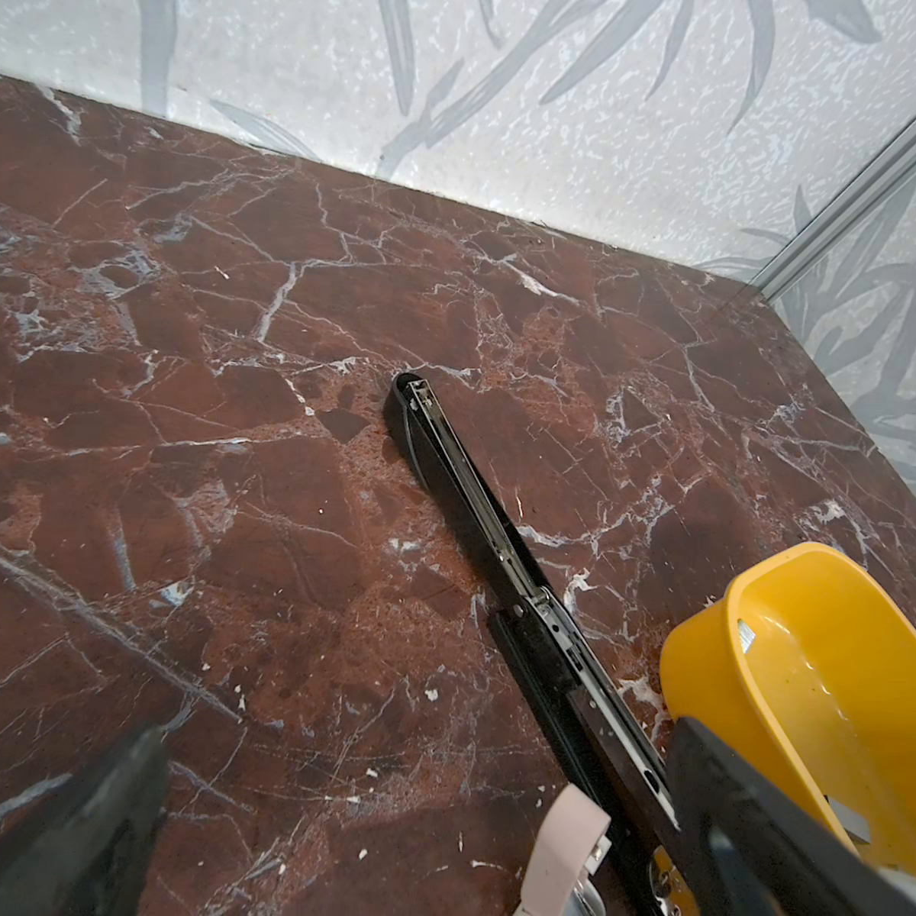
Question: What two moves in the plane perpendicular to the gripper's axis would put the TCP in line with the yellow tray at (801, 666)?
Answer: 263 millimeters right, 186 millimeters down.

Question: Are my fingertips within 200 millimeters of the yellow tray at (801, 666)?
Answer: No.

